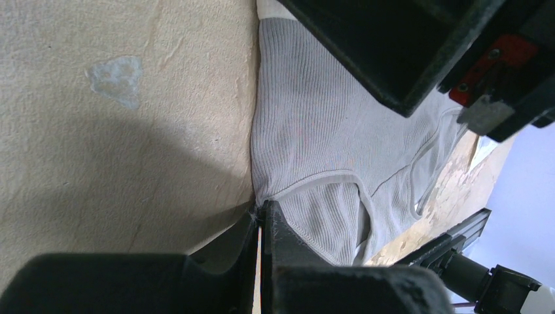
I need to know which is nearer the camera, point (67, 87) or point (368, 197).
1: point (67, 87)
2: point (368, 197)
1
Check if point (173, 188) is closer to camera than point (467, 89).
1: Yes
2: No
2
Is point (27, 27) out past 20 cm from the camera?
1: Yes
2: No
2
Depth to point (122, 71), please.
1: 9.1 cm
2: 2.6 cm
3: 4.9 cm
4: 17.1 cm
1
